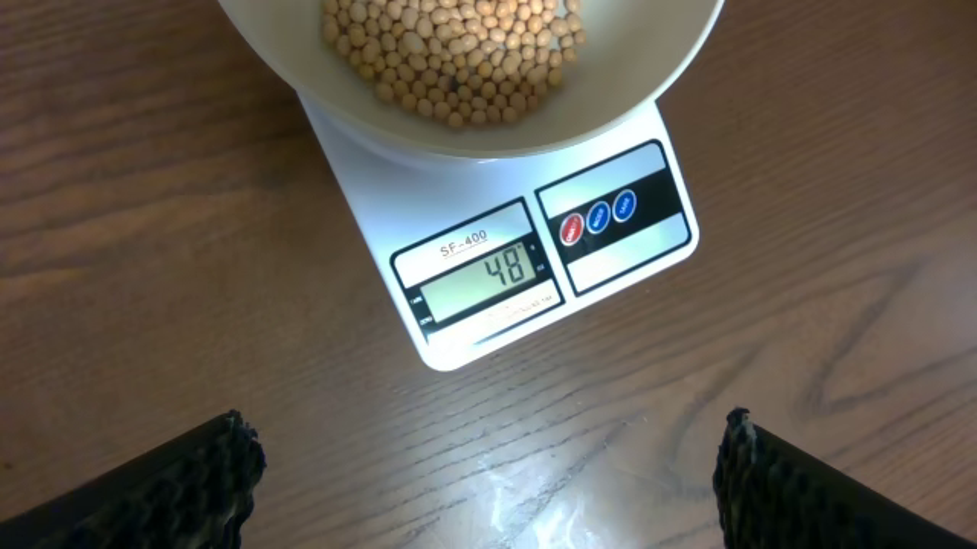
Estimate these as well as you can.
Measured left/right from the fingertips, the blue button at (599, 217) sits 5.2cm to the right.
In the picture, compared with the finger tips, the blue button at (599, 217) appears higher.
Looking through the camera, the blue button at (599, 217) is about 23.8cm away.
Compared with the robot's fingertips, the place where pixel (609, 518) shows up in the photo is lower.
